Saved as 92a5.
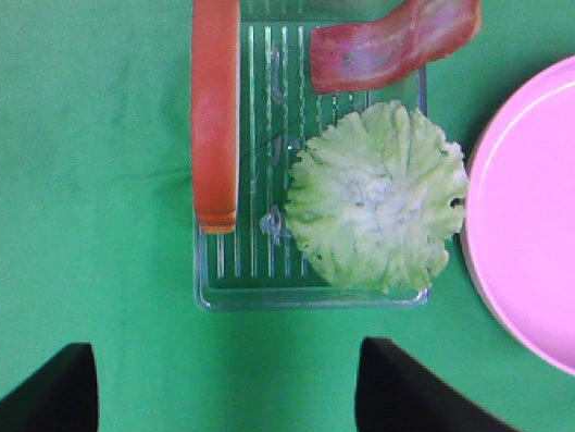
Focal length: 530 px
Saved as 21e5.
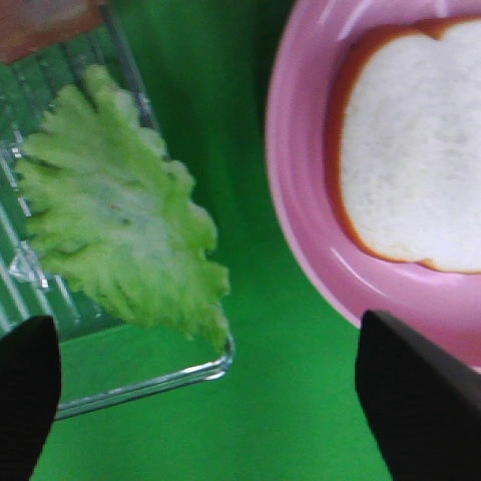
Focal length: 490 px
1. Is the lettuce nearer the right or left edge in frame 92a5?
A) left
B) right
B
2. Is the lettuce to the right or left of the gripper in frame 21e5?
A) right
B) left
B
